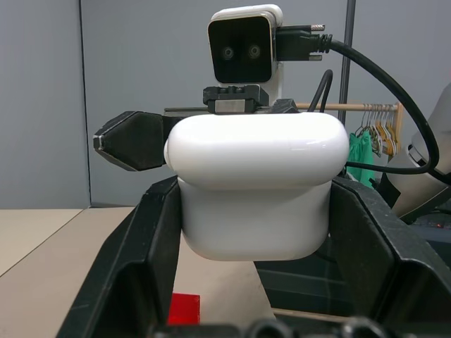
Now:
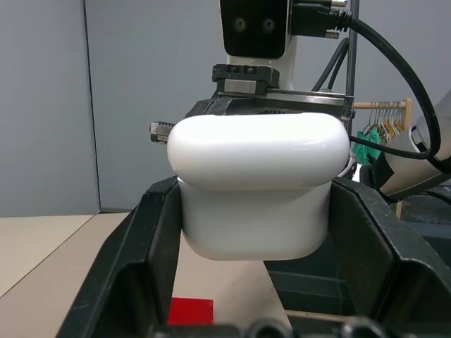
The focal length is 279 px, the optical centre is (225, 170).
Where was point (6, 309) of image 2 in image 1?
out of view
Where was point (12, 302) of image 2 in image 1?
out of view
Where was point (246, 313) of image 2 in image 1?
[234, 309]
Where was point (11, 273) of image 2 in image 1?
out of view
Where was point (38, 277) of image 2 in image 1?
[25, 271]
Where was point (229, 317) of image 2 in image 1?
[216, 313]
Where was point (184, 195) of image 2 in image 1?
on the gripper
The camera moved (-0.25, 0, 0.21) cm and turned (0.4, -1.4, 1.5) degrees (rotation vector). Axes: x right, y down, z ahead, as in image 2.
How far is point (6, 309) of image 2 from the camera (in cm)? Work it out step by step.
Match in image 1: out of view, so can't triangulate
Depth: about 34.0 cm
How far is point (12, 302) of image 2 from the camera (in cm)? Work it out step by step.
Match in image 1: out of view, so can't triangulate
Depth: about 35.5 cm
